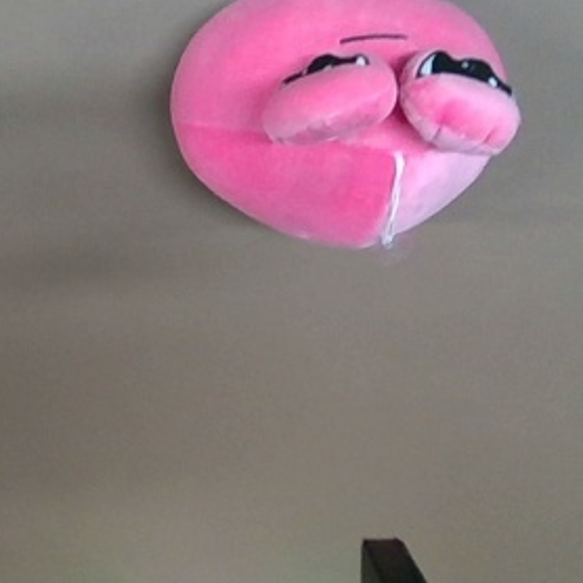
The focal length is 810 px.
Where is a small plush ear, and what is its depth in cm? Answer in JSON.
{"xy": [324, 105], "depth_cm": 34.8}
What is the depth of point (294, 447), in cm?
62.5
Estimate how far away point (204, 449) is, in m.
0.631
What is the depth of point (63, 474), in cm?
64.6
